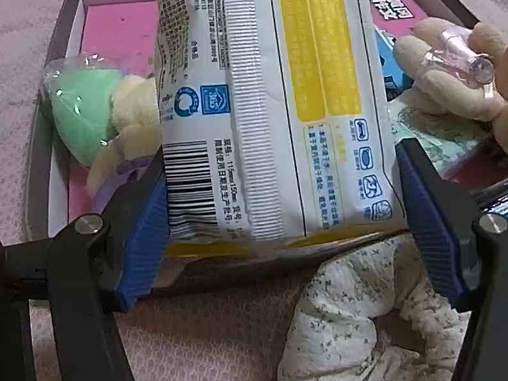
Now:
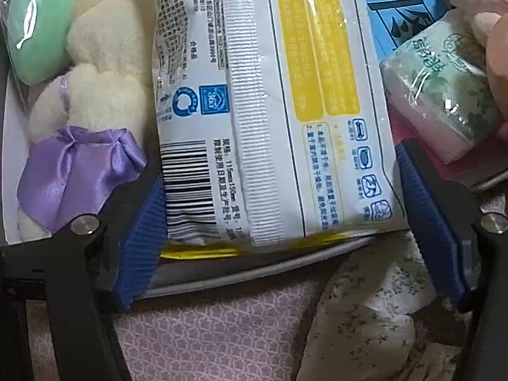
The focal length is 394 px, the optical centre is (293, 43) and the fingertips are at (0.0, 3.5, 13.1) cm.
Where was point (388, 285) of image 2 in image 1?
[351, 292]
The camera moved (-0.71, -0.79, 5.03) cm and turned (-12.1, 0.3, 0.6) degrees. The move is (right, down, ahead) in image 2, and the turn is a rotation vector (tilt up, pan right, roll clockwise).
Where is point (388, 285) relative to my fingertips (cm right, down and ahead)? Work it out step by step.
Same point in image 1: (351, 292)
Lens distortion: significant, but it mostly cancels in the depth
Corrected for the turn = (351, 292) rotated by (12.1, -0.3, -0.6) degrees = (345, 187)
Parallax in y = 187 - 285 = -98 px
Pixels from centre = 187 - 43 = 144 px
Depth = (focal length * move down - pixels from centre * move ahead) / parallax = (394 * (-0.79) - 144 * 5.03) / (-98) = (-311.26 - 724.32) / (-98) = -1035.58 / (-98) = 10.6 cm
Right of the camera ~ 3.0 cm
Down from the camera ~ 7.7 cm
Offset = (right, down, depth) - fingertips = (3.0, 7.7, 10.6) - (0.0, 3.5, 13.1) = (3.0, 4.2, -2.5) cm
Between the fingers? no
